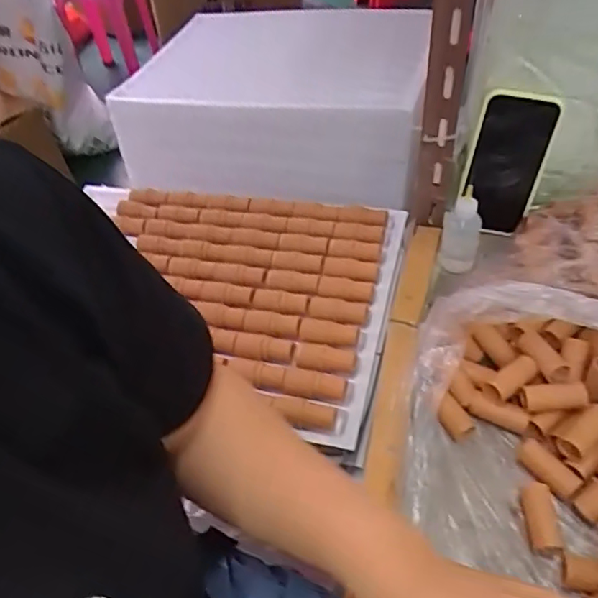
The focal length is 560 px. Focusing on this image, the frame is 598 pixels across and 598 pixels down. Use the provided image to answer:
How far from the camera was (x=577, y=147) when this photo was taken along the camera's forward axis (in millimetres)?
573

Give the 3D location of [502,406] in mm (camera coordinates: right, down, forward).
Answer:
(166, 88, 462)

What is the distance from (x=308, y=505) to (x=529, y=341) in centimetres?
26.1

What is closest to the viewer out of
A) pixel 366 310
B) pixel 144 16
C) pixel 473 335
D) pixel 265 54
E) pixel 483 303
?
pixel 483 303

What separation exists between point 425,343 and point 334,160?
0.36 metres

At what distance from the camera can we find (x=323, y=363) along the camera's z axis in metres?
0.53

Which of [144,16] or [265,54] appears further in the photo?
[144,16]

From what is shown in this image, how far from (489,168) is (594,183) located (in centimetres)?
17.3

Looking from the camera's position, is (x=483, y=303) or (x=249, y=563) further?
(x=249, y=563)

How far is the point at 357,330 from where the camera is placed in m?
0.56

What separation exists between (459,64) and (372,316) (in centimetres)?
24.7

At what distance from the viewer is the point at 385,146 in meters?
0.71

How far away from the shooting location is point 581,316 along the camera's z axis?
0.39 m

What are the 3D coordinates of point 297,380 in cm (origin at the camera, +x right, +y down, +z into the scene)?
(-0.1, 7.7, 52.8)

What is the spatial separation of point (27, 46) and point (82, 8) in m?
1.01

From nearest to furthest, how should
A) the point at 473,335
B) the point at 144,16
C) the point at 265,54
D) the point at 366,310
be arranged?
the point at 473,335
the point at 366,310
the point at 265,54
the point at 144,16

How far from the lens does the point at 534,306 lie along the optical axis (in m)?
0.42

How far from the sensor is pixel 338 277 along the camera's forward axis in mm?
595

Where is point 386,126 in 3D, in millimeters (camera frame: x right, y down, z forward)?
(107, -212, 686)

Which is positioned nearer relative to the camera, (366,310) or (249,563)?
(249,563)

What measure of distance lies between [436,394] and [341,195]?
394 mm

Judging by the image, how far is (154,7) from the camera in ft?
7.26

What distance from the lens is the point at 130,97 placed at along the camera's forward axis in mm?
807
